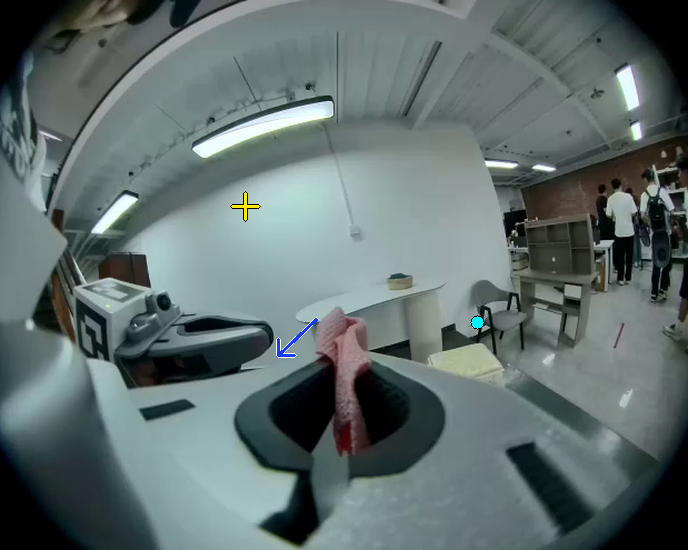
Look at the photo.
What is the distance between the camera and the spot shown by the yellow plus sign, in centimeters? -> about 154 centimeters
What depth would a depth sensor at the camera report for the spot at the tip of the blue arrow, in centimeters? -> about 169 centimeters
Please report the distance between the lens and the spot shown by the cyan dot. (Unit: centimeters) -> about 176 centimeters
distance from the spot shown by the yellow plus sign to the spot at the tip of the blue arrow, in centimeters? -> about 166 centimeters
